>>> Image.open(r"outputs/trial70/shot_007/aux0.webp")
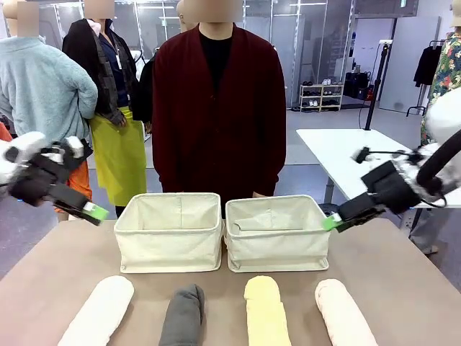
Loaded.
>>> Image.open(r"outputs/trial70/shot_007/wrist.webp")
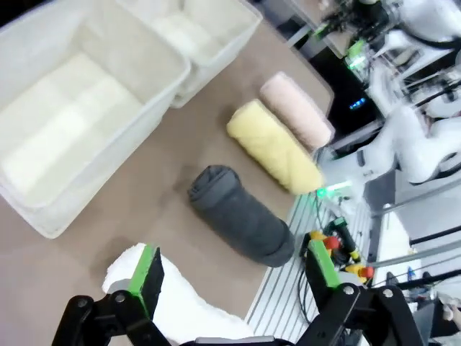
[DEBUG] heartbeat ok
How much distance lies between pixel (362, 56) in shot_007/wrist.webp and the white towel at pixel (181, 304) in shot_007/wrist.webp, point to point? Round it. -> 77 inches or so.
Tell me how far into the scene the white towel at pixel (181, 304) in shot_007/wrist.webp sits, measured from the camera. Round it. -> Maybe 11 inches.
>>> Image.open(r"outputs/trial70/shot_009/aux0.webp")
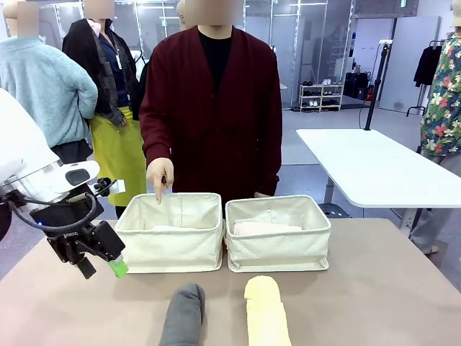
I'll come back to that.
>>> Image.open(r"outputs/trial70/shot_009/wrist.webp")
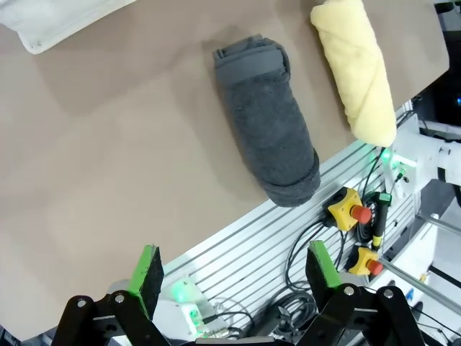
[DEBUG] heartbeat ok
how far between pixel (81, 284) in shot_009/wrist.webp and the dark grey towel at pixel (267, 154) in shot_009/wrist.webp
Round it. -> Somewhere around 12 inches.
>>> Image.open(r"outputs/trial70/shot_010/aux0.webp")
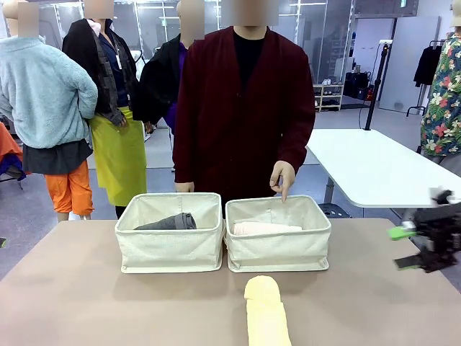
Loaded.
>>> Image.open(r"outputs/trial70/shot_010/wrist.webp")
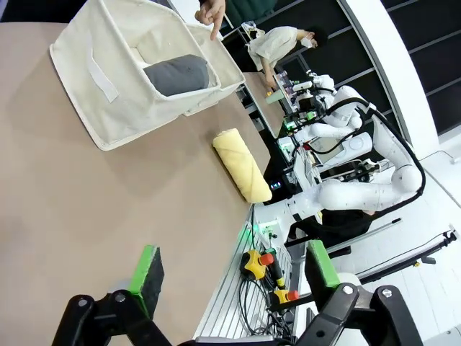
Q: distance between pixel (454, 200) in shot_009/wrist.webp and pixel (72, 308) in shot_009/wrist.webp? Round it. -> Best guess: 136 inches.
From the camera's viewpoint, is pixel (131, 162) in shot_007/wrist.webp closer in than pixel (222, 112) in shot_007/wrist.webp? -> yes
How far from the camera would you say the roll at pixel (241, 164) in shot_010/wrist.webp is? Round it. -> I'd say 28 inches.
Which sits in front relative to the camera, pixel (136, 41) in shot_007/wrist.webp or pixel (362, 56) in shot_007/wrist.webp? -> Pretty sure it's pixel (136, 41) in shot_007/wrist.webp.
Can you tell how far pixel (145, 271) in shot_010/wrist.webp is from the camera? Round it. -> Approximately 4 inches.
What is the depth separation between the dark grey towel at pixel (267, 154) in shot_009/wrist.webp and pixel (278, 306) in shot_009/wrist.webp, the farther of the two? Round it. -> Depth difference is 13 inches.
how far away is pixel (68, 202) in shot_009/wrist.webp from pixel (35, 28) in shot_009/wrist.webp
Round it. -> My estimate is 8 inches.
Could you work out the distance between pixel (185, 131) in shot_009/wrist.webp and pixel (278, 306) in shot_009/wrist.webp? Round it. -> I'd say 20 inches.
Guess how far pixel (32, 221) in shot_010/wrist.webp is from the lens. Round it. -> Somewhere near 9 inches.
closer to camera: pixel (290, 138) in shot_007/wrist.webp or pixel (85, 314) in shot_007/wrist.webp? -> Pixel (85, 314) in shot_007/wrist.webp is nearer.
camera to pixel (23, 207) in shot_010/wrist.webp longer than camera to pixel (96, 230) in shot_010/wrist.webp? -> no
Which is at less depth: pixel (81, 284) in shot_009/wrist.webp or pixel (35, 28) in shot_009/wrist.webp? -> The nearer one is pixel (35, 28) in shot_009/wrist.webp.
